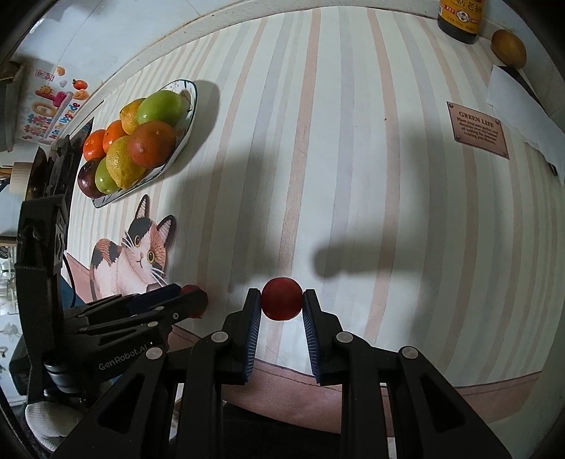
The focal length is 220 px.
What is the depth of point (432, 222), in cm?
14.5
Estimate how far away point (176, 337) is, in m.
0.221
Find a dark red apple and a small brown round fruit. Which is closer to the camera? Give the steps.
Dark red apple: pixel (281, 295), depth ≈ 11.9 cm
Small brown round fruit: pixel (152, 141), depth ≈ 17.3 cm
Comparison: 11.9 < 17.3
Closer: dark red apple
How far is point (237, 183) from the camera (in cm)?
20.2
